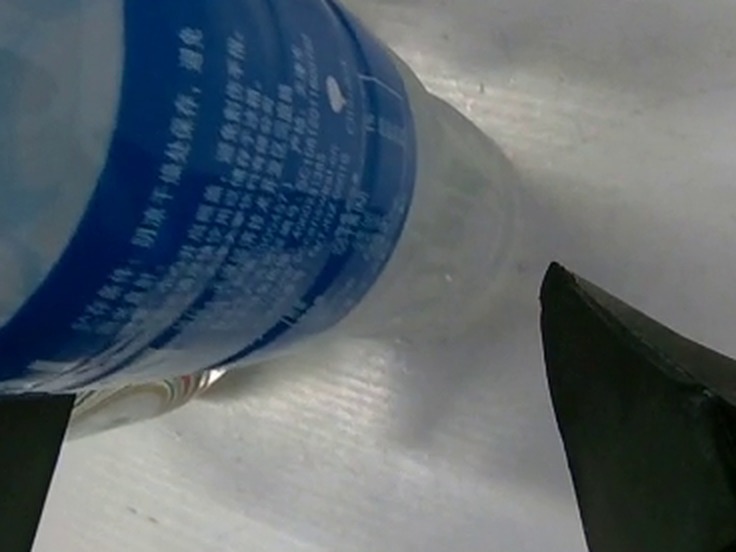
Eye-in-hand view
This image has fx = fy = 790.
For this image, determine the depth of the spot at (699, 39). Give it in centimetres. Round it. 20cm
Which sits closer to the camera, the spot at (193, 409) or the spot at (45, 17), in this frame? the spot at (45, 17)
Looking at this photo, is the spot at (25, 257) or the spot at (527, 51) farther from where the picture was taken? the spot at (527, 51)
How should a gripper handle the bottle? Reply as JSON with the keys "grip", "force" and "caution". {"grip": "around the sides of the body", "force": "gentle", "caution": "squeezing too hard could dent it"}
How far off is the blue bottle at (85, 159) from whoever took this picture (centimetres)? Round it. 6cm
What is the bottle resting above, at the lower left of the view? A round-edged object with coloured stripes
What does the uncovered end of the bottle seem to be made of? It seems to be made of clear plastic.
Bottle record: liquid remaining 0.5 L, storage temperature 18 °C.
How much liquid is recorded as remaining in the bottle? The record says 0.5 L of liquid remains in the bottle.
